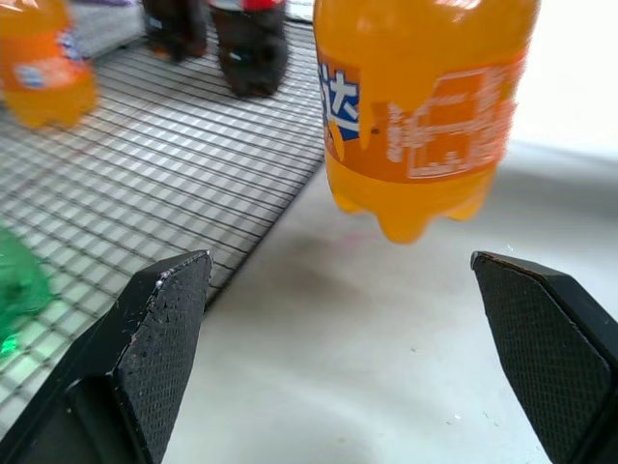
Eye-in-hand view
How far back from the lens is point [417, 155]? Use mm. 113 millimetres
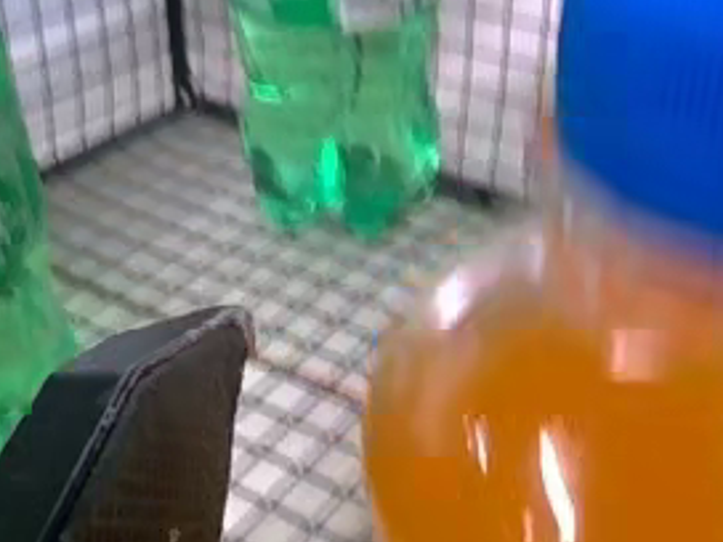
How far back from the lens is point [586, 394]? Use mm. 73 millimetres
